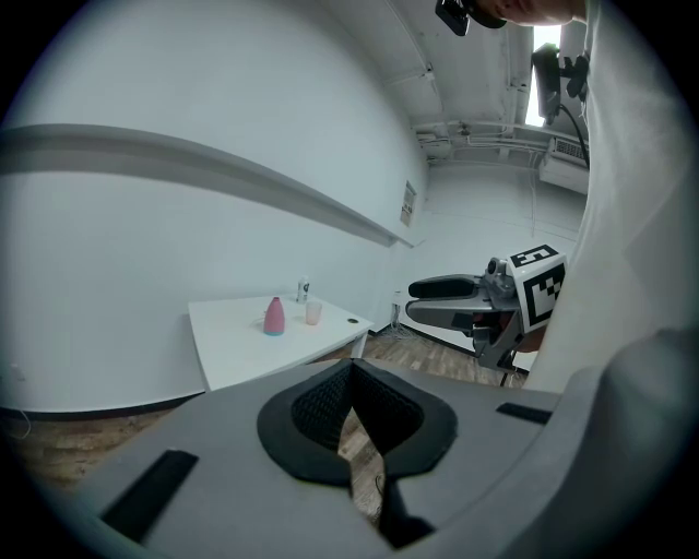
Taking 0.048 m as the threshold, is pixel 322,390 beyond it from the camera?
Yes.
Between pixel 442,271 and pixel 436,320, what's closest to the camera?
Pixel 436,320.
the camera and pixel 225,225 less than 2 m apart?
Yes.
